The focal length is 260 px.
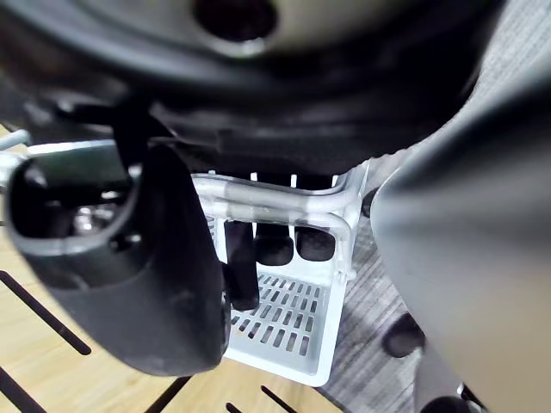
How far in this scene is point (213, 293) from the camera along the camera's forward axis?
0.07 m

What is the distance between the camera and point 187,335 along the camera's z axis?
6.5 cm

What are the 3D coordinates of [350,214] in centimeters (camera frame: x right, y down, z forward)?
(3.0, 0.2, 11.0)

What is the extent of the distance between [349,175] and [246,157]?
0.04 m

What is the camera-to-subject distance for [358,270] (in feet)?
2.11

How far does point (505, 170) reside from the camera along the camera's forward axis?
77 mm

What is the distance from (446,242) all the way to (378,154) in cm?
5.3

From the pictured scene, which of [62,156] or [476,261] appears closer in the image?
[62,156]

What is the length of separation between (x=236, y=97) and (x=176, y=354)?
0.07m

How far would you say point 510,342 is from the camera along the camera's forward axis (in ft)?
0.26

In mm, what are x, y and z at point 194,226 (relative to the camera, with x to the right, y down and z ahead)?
(-20, 4, 61)

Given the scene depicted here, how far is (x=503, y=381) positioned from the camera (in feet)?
0.29

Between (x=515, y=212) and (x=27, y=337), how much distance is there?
423mm

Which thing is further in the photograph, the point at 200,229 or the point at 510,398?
the point at 510,398

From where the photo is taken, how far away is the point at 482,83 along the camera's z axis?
20.92 inches

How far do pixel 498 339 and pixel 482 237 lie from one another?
0.111 ft

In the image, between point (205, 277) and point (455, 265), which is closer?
point (205, 277)

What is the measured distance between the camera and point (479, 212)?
0.271ft

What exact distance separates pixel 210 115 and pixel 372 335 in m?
0.73

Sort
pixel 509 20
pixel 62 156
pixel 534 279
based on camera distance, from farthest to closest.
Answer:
pixel 509 20 > pixel 534 279 > pixel 62 156

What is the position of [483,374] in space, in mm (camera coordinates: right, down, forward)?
(73, 59, 92)

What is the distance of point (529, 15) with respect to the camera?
1.591 feet

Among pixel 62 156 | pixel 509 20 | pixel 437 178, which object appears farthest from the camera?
pixel 509 20
